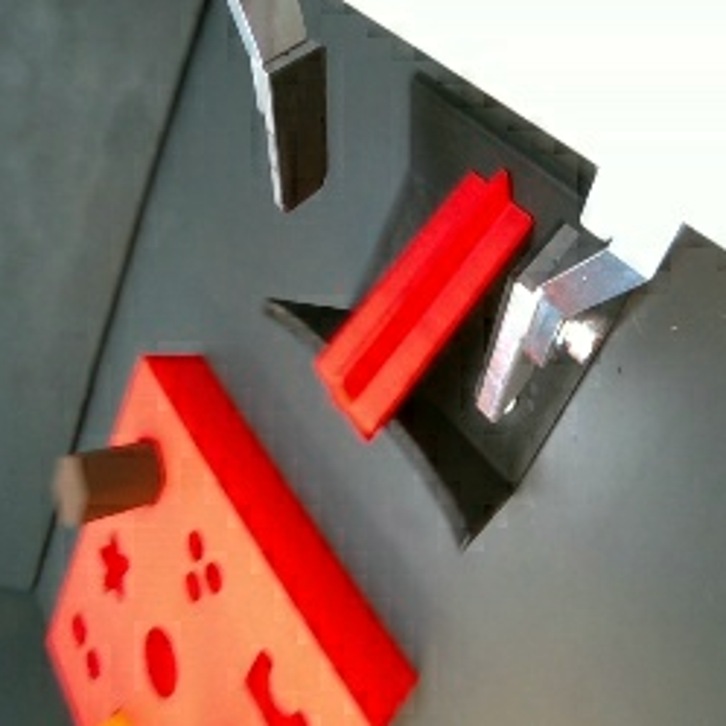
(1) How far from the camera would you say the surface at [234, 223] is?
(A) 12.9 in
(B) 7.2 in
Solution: A
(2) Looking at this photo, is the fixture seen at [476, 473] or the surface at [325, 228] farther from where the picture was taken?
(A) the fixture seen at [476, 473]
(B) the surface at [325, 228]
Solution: B
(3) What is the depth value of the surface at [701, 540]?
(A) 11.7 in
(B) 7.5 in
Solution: B
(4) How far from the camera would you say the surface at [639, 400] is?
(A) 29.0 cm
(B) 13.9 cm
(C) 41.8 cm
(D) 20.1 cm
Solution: D
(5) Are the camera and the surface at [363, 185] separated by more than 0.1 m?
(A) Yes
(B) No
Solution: A
